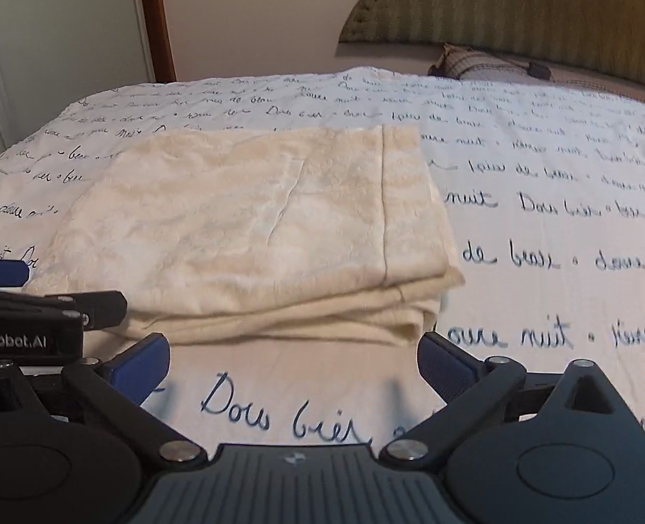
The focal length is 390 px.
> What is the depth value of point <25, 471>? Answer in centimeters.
4.1 cm
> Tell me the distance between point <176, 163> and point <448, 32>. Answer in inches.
49.8 in
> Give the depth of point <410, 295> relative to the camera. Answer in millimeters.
194 mm
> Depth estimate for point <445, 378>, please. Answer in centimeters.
11.1 cm
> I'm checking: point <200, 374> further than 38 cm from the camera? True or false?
false
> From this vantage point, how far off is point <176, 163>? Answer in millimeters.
313 mm
